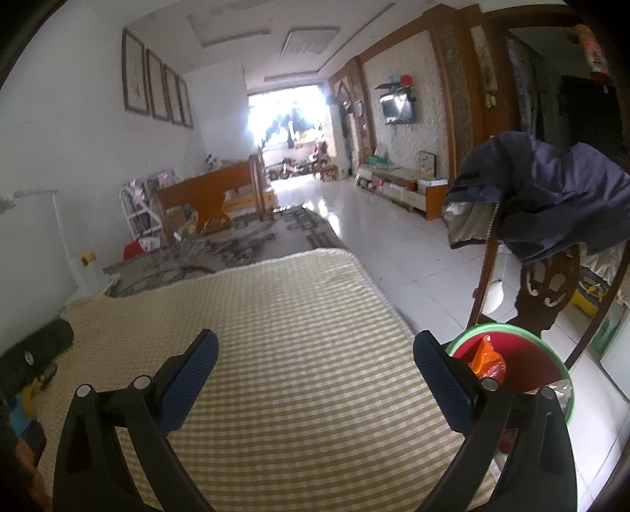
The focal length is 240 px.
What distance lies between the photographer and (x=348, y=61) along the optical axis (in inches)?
124.82

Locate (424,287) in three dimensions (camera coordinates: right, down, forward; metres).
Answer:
(0.718, 0.143, 1.481)

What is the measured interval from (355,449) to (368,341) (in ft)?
0.42

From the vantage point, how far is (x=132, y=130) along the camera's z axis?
1048 mm

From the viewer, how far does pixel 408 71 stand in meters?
2.11

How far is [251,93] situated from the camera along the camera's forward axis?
3998mm

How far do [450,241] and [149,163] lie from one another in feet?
6.09

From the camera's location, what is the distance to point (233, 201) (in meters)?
2.08

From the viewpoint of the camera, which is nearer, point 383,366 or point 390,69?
point 383,366

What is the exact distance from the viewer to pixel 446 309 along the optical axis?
49.79 inches

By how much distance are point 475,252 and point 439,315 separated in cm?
86.2

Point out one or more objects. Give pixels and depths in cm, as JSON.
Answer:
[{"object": "orange plastic wrapper", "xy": [486, 360], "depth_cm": 29.8}]

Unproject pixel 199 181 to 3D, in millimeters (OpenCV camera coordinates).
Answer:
(-406, -293, 743)

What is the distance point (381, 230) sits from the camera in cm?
233.9

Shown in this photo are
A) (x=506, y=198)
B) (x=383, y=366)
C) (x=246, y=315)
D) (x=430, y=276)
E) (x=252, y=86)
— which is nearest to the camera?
(x=383, y=366)

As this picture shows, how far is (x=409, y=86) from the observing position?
221.4cm

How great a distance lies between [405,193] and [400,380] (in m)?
2.79

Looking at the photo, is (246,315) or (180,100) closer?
(246,315)
